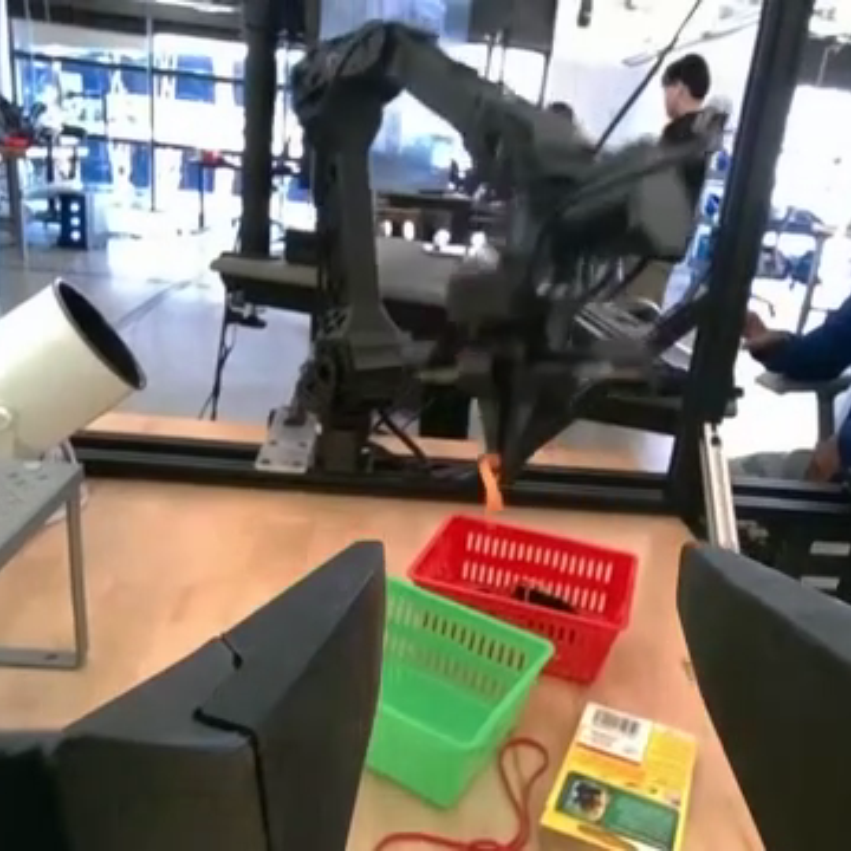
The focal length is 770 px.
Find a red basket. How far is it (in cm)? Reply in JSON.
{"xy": [488, 563], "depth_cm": 62.2}
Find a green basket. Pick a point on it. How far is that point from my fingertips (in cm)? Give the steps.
Where the fingertips would meet: pixel (535, 567), depth ~ 11.0 cm
Green basket: pixel (466, 663), depth ~ 49.6 cm
Ahead = object depth - fingertip depth = 49.6 - 11.0 = 38.6 cm
Right of the fingertips ~ -0.9 cm
Down from the fingertips ~ 13.0 cm
Total distance = sqrt(ahead**2 + right**2 + down**2) = sqrt(38.6**2 + (-0.9)**2 + 13.0**2) = 40.7 cm
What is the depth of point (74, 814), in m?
0.036
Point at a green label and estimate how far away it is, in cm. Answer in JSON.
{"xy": [603, 804], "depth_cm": 40.7}
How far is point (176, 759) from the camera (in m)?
0.046
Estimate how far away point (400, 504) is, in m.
0.761
